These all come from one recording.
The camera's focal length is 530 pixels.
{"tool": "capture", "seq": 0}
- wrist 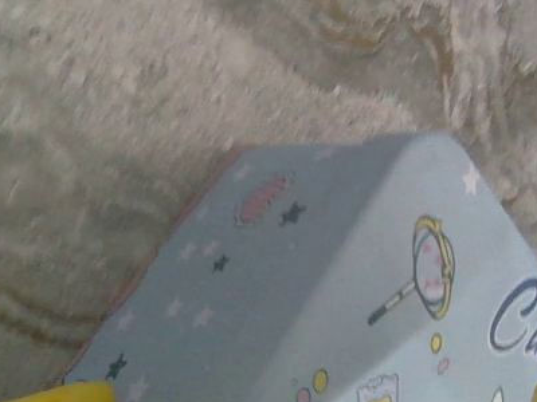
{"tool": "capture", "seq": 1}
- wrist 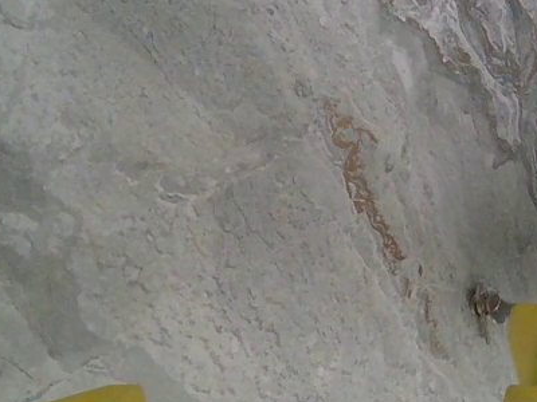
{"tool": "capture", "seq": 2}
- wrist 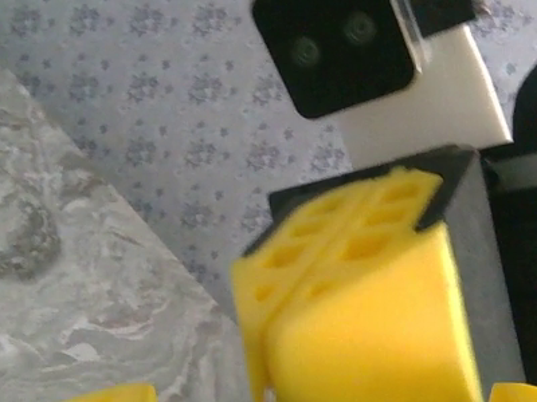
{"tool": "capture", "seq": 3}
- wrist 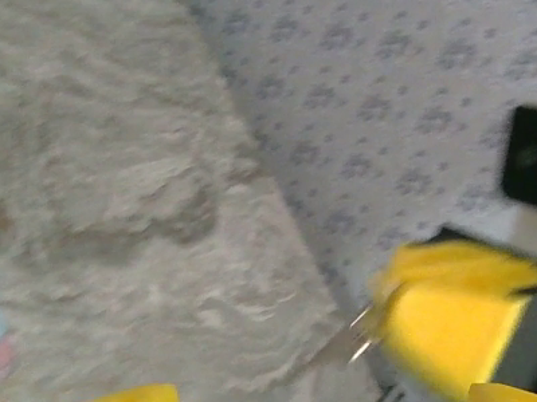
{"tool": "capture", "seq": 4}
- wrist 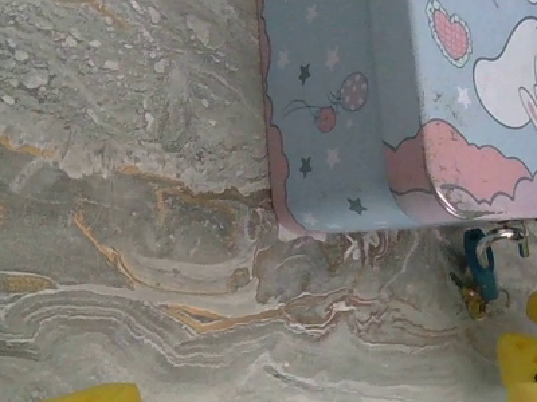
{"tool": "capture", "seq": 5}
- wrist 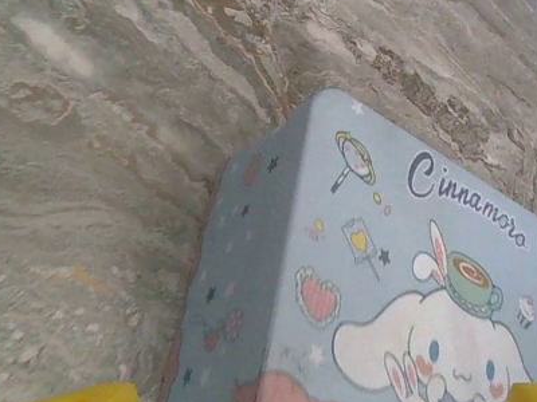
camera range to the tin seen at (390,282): 18.3 centimeters.
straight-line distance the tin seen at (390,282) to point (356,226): 2.4 centimeters.
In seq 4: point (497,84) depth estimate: 14.7 centimeters.
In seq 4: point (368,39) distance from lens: 14.5 centimeters.
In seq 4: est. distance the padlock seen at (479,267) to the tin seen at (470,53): 12.2 centimeters.
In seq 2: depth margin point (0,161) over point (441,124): 41.8 centimeters.
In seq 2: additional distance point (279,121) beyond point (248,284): 58.6 centimeters.
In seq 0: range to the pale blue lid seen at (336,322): 9.1 centimeters.
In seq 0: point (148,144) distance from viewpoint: 15.0 centimeters.
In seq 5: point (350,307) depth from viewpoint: 17.1 centimeters.
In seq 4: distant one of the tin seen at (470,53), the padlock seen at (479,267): The padlock.
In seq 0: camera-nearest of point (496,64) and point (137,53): Point (137,53).
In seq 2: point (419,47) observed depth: 14.7 centimeters.
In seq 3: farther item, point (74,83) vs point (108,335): Point (74,83).
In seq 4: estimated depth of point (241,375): 17.3 centimeters.
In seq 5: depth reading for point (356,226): 18.1 centimeters.
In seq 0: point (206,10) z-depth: 15.6 centimeters.
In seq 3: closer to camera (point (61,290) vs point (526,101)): Point (61,290).
